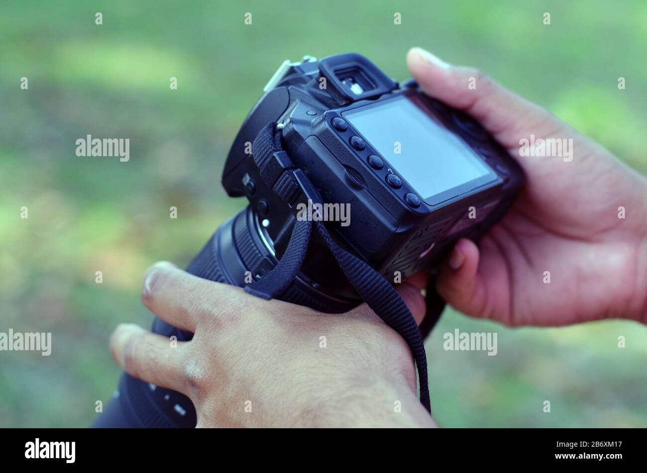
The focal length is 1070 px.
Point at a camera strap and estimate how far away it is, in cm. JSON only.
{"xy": [345, 260], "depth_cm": 42.3}
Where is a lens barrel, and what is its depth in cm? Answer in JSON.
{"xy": [224, 267], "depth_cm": 47.7}
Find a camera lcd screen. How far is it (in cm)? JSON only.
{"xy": [420, 147], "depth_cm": 47.3}
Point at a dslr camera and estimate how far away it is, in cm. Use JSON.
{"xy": [356, 186], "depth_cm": 43.2}
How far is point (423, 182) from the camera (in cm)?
45.3
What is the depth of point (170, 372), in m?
0.457
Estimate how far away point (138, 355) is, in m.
0.476
